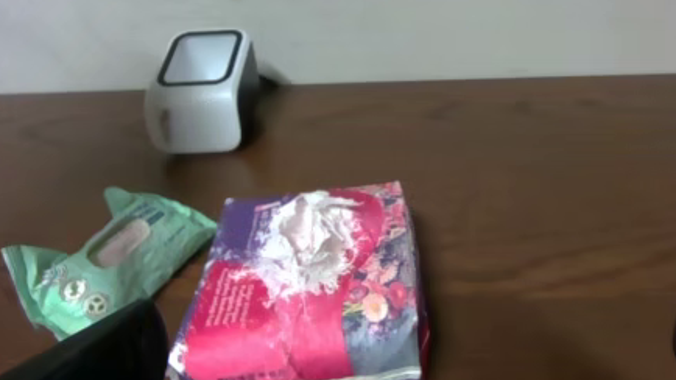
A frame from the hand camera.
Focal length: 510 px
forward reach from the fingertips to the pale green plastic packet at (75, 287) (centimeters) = 15
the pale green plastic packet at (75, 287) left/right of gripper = left
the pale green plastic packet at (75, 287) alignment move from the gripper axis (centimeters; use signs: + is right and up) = [-19, -11]
